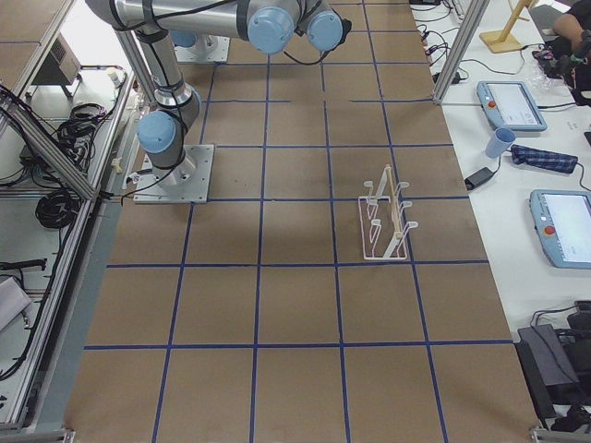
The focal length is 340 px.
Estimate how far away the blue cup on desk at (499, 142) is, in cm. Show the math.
Real span ≈ 12.7 cm
Edges: (488, 155), (510, 129)
Span in the image = √((510 − 488)² + (155 − 129)²) = 34 px
Distance = focal length × real span ÷ span in the image = 340 × 12.7 ÷ 34 = 127.0 cm
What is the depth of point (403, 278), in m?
1.040
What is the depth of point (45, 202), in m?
1.924
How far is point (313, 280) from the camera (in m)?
1.039
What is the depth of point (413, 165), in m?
1.255
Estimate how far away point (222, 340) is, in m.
0.954
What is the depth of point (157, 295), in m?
1.018
